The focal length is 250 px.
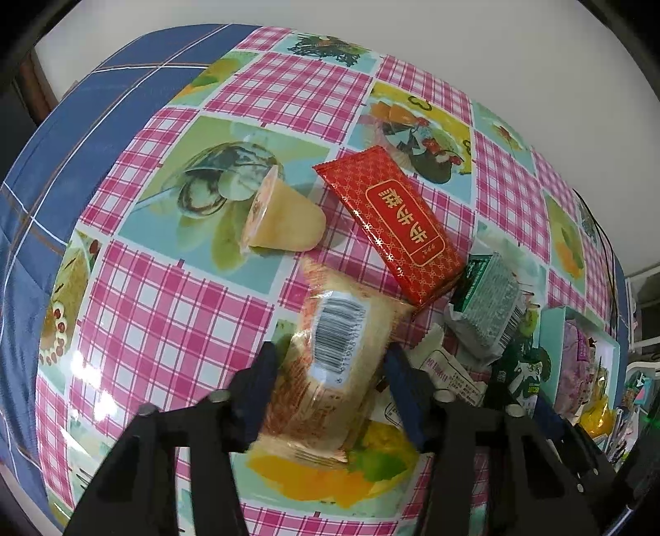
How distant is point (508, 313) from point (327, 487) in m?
0.161

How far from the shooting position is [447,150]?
0.634 feet

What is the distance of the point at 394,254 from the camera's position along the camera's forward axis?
0.481 feet

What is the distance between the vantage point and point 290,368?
10.5cm

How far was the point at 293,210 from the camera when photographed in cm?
11.8

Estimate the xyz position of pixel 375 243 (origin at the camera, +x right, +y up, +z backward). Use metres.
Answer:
(0.028, 0.024, -0.148)

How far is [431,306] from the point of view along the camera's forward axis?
6.15 inches

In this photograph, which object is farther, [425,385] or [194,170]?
[194,170]

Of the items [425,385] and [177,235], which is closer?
[425,385]

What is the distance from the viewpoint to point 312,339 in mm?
104

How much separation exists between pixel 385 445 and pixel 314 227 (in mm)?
135

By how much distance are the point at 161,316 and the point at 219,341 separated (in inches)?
1.51

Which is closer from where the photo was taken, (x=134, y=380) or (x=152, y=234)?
(x=134, y=380)

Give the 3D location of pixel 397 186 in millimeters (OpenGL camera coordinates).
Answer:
(47, 67, -161)

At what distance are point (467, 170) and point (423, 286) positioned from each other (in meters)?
0.137

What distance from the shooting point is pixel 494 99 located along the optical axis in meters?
0.226

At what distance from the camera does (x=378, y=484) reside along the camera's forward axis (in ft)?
0.399

